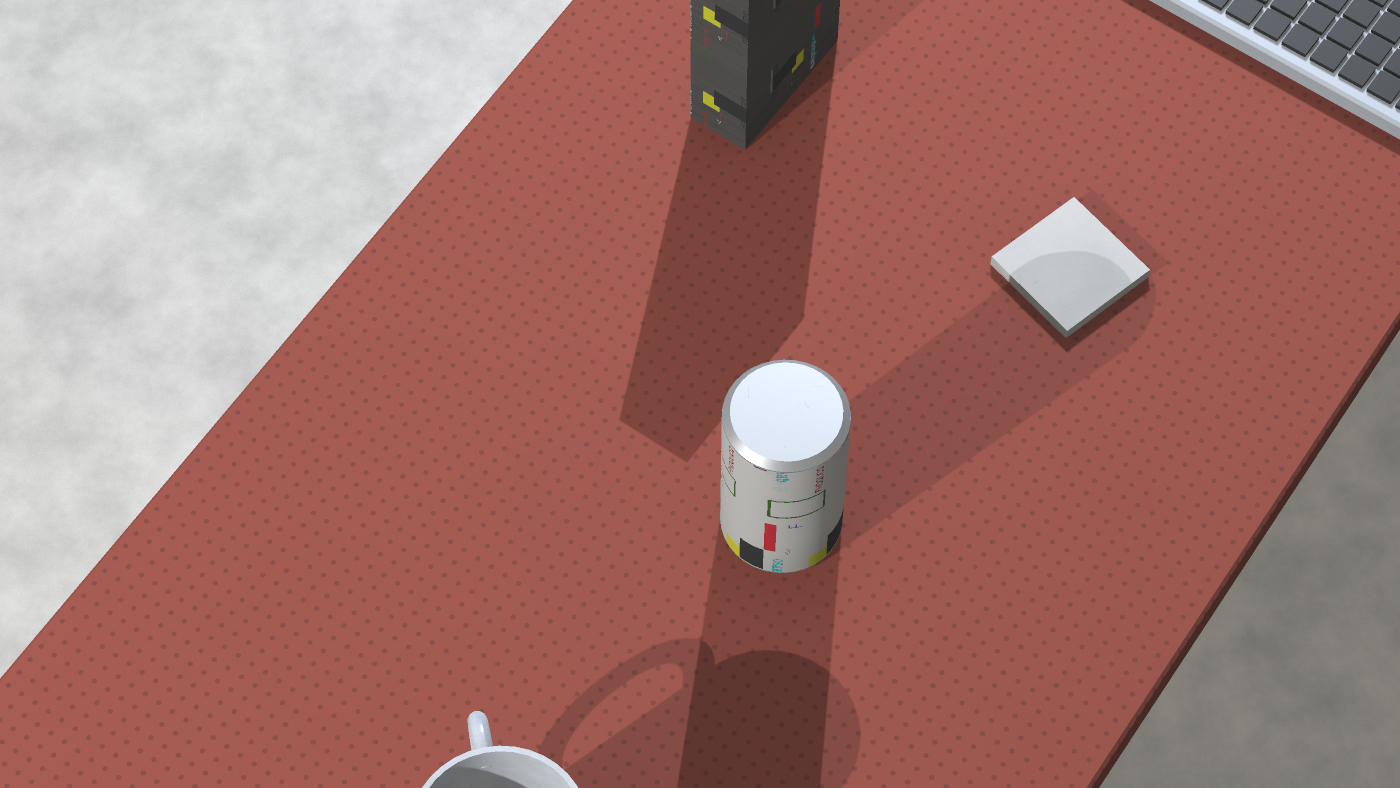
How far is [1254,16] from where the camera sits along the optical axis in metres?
1.99

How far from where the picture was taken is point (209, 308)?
105.50 inches

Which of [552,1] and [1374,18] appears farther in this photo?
[552,1]

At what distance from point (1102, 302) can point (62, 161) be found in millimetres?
1133

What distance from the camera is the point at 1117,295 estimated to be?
1.91 metres

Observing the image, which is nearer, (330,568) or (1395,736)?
(330,568)

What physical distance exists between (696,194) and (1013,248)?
18.4cm

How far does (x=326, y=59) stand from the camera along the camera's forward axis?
9.180 ft

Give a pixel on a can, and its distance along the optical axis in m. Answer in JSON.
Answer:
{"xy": [783, 465], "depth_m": 1.722}

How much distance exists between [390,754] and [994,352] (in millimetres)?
406

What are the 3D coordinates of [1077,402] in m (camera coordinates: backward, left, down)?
(-1.879, -0.209, 0.005)

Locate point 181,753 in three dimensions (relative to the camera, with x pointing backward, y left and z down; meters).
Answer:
(-1.773, 0.270, 0.188)

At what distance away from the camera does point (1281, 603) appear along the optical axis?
8.379 ft

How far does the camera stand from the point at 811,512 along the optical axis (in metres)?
1.77

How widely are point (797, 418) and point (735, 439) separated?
3.4 centimetres

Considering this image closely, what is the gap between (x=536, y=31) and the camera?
281.2 cm

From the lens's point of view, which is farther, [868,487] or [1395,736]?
[1395,736]

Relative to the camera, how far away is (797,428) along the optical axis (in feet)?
5.68
